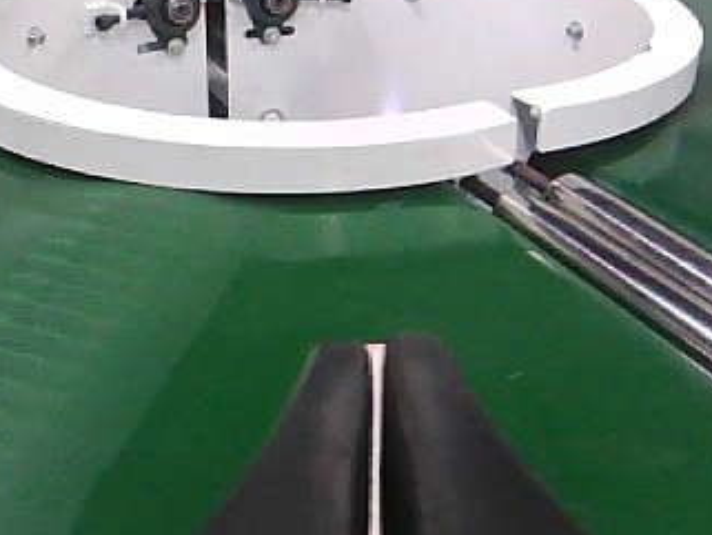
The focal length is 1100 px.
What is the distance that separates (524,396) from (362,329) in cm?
8.9

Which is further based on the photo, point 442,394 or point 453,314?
point 453,314

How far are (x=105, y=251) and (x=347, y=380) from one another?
0.521 m

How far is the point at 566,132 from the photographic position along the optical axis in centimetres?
72.8

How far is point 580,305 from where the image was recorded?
57.9 centimetres

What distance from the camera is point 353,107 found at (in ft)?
3.911

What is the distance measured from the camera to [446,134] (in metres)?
0.676

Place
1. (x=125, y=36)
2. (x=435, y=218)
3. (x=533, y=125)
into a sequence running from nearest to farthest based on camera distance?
(x=435, y=218), (x=533, y=125), (x=125, y=36)

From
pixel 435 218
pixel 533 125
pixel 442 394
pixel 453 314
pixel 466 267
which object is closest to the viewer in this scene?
pixel 442 394

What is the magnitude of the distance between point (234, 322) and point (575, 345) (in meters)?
0.169

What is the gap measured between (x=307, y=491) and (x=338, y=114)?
1.128 meters

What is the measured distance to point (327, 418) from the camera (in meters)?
0.100

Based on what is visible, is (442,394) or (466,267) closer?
(442,394)

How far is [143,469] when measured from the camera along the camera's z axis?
45.9 cm

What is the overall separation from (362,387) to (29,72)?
917mm

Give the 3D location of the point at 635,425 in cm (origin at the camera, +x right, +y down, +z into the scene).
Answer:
(12.3, 6.8, 49.3)

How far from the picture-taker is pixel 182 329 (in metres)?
0.547

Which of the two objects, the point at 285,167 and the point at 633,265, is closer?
the point at 633,265

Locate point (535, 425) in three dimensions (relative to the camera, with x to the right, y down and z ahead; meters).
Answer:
(0.079, 0.068, 0.491)

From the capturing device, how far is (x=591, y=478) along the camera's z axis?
463mm

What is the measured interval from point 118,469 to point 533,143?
0.372 metres

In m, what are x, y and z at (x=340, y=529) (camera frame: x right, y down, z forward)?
(-0.001, 0.019, 0.083)

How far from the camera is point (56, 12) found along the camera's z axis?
39.12 inches
